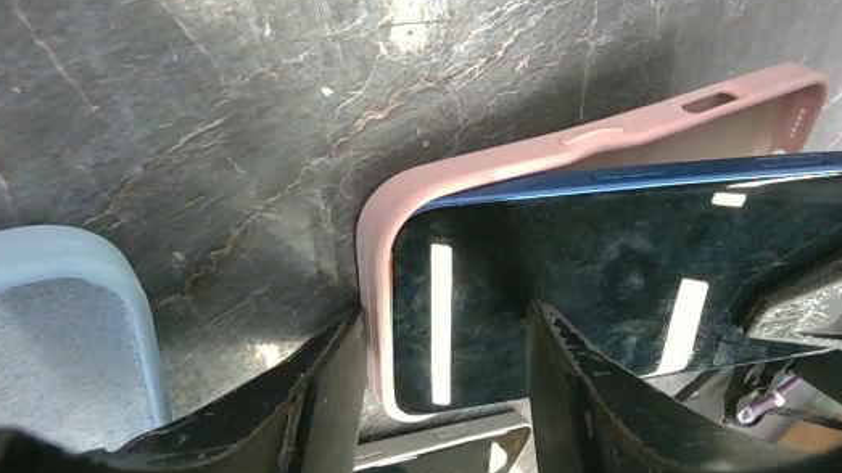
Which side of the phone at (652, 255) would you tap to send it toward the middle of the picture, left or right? Right
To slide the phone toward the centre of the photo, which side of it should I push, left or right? Right
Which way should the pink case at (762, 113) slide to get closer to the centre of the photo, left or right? Left
